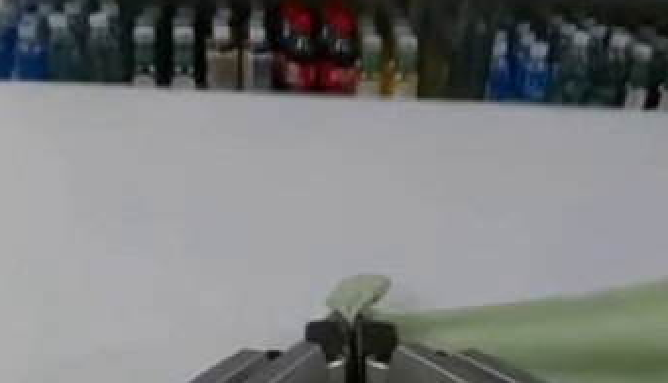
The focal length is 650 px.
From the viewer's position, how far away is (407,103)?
1.407 ft

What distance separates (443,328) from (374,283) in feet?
0.109

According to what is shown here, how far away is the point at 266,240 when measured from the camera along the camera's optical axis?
0.288 meters

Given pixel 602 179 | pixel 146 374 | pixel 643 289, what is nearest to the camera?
pixel 146 374

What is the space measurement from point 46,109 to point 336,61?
91.9 centimetres

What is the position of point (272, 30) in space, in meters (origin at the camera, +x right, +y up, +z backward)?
(-0.125, 0.322, -1.286)

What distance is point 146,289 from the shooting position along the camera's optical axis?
0.830 ft

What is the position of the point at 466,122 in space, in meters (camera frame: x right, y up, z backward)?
(0.083, 0.044, -0.413)

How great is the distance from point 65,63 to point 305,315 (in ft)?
3.626

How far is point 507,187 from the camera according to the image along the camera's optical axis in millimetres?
347

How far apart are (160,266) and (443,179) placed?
0.521 ft

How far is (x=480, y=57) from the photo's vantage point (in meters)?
1.186

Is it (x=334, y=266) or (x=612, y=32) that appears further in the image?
(x=612, y=32)

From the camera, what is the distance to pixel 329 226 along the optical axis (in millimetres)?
301

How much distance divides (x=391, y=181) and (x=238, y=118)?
0.106m

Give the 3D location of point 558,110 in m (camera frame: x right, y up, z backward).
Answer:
(0.152, 0.055, -0.442)

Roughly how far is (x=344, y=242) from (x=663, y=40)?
132.5 cm

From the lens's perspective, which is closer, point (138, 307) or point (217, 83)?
point (138, 307)

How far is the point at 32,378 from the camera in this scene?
0.694ft

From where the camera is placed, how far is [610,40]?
130.5 centimetres

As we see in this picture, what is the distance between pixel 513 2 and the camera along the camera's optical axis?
146.0cm

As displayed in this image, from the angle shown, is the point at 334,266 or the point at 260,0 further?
the point at 260,0

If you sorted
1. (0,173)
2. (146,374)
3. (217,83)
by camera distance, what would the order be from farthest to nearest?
(217,83) > (0,173) > (146,374)
